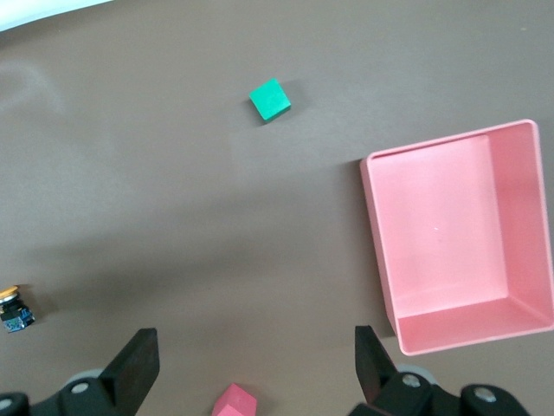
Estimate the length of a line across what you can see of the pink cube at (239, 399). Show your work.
Actual span ≈ 7.1 cm
Edges: (218, 399), (255, 399)
Span in pixels = 255 − 218 = 37 px
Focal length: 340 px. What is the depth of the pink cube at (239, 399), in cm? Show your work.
Distance from the camera = focal length × actual span ÷ span in pixels = 340 × 7.1 ÷ 37 = 65.2 cm
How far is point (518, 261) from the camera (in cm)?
56.0
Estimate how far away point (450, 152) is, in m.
0.570
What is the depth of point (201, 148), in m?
0.583
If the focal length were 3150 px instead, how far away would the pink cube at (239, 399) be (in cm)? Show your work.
Distance from the camera = focal length × actual span ÷ span in pixels = 3150 × 7.1 ÷ 37 = 604.5 cm
